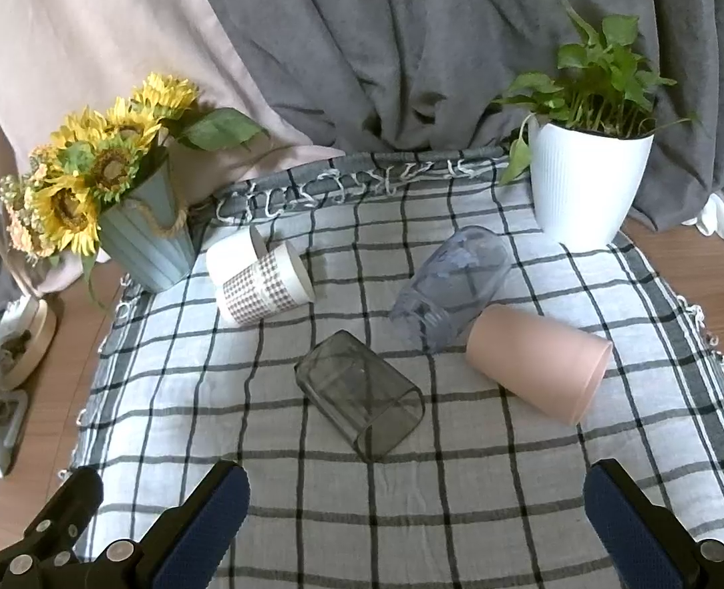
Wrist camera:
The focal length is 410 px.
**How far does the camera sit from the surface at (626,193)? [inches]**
Depth: 14.5 inches.

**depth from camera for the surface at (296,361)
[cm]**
It's 40.4 centimetres away.

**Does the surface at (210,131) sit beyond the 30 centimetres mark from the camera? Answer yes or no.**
Yes

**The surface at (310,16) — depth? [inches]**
The camera is 15.8 inches from the surface at (310,16).

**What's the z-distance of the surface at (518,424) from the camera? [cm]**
The depth is 30.8 centimetres.

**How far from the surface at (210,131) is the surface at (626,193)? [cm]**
approx 49.2 centimetres

